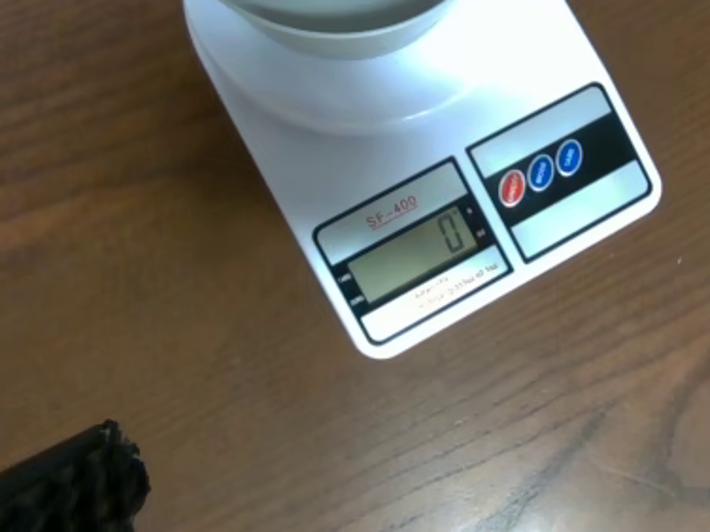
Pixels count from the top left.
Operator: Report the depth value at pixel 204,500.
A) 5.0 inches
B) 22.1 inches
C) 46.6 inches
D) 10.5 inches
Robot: D) 10.5 inches
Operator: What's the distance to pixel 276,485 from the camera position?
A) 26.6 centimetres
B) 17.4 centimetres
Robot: A) 26.6 centimetres
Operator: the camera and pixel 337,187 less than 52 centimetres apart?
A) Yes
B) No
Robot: A) Yes
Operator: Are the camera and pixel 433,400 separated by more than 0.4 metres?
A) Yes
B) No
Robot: B) No
